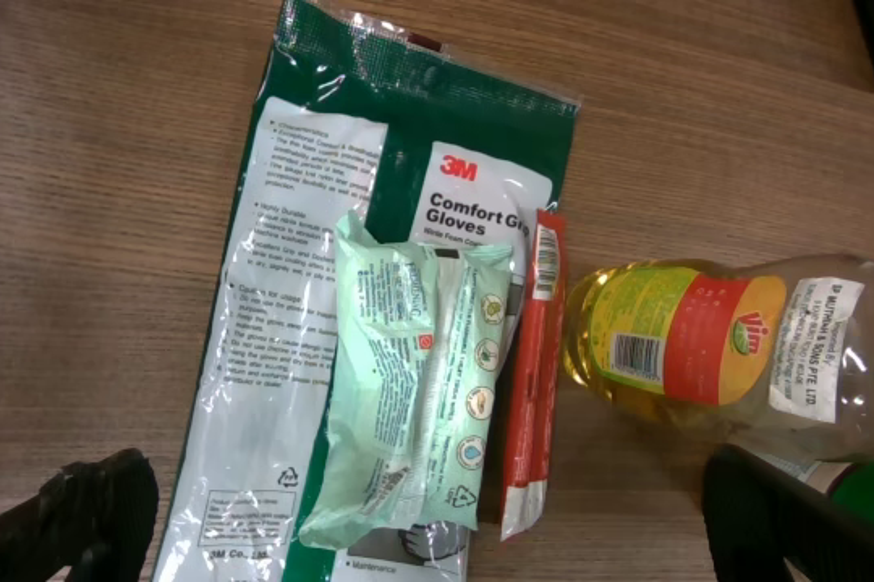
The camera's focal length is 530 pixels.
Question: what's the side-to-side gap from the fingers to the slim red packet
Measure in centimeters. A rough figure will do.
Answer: 4 to the right

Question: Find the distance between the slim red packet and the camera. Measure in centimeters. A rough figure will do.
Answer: 23

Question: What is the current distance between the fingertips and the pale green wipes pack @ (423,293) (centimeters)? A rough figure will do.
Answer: 10

